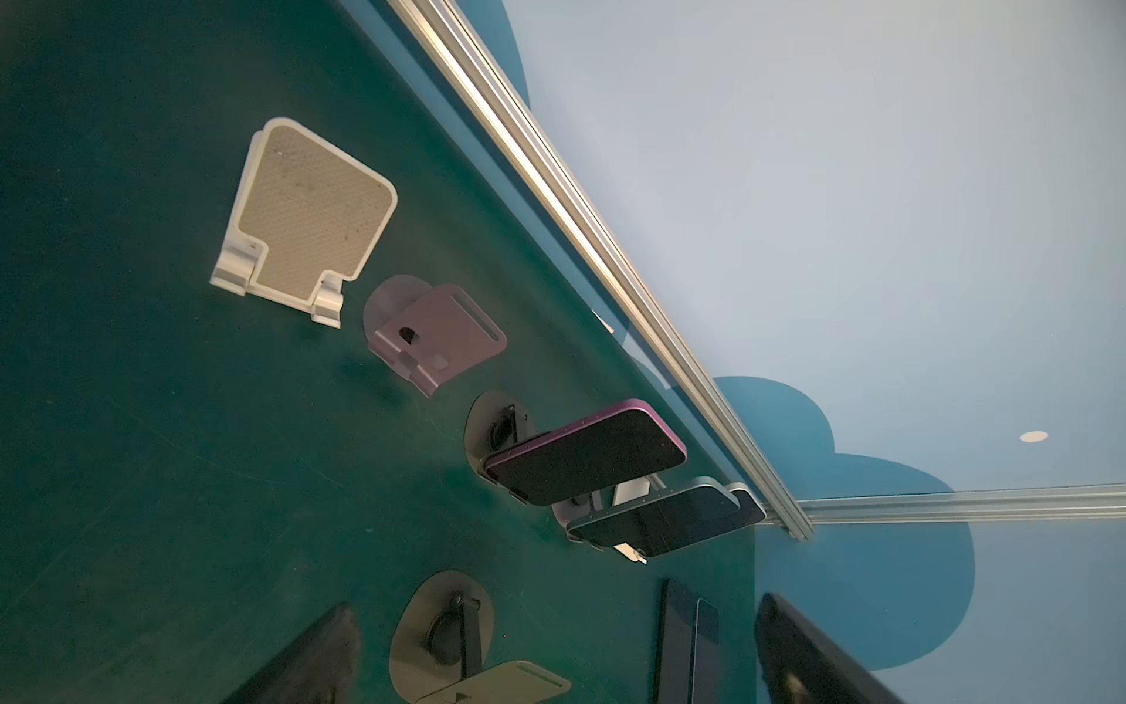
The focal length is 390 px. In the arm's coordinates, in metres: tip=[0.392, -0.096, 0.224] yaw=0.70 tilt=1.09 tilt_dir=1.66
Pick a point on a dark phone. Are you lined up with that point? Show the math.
Dark phone: at (616, 446)
Going straight down, the gripper lands at: (277, 579)
Offset right in the image: about 0.146 m
Offset up in the image: about 0.074 m
Image right, in the arm's axes = (cos(yaw), sin(yaw)) = (cos(0.70), sin(0.70)) = (0.765, 0.644)
Image up, in the arm's axes = (-sin(yaw), cos(yaw)) = (-0.644, 0.765)
Move = offset right * image right + offset up * image up = 0.146 * (0.765, 0.644) + 0.074 * (-0.644, 0.765) = (0.064, 0.151) m
Target = tip + move = (0.392, -0.096) + (0.064, 0.151) = (0.456, 0.055) m
Length of the move = sqrt(0.064^2 + 0.151^2) = 0.164 m
Lined up (within 0.02 m)? 0.164 >= 0.02, so no
